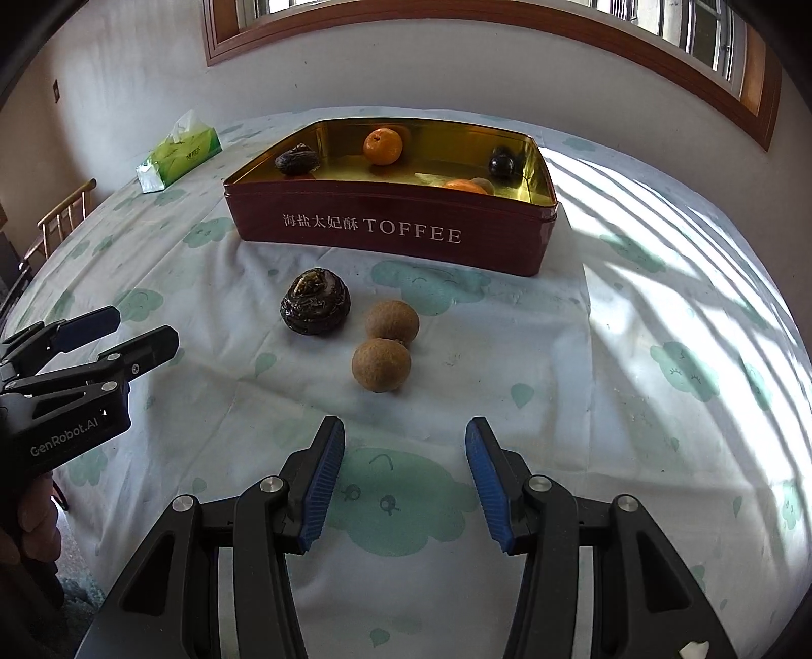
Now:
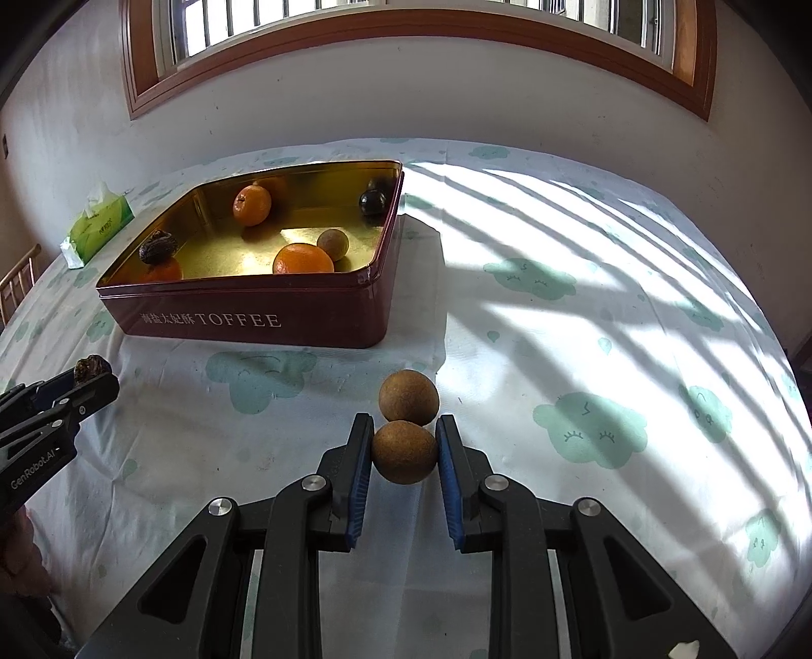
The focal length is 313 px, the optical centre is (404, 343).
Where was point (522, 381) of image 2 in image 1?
[642, 325]
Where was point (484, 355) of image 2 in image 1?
[616, 299]
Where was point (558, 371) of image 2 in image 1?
[662, 323]
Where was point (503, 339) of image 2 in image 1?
[625, 291]
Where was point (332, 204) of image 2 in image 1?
[459, 160]
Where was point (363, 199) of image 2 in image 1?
[493, 161]
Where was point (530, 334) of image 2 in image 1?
[642, 292]
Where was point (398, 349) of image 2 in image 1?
[553, 282]
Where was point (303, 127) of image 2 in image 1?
[395, 92]
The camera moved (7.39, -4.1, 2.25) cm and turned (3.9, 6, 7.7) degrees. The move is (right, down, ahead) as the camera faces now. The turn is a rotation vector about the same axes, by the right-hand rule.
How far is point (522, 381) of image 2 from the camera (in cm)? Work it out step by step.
Match in image 1: (642, 325)
Lens distortion: too large to triangulate
Depth by eye: about 15.7 cm
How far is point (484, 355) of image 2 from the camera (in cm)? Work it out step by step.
Match in image 1: (616, 299)
Lens distortion: too large to triangulate
Depth by eye: about 16.8 cm
